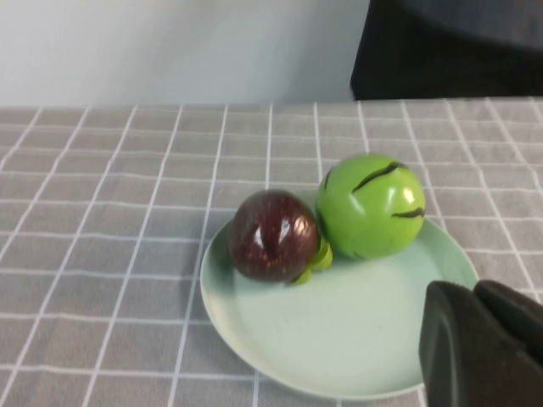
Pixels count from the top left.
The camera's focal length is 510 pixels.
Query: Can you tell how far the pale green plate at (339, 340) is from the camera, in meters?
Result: 0.334 meters
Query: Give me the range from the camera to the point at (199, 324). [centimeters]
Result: 34.8 centimeters
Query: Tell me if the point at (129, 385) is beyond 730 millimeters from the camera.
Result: No
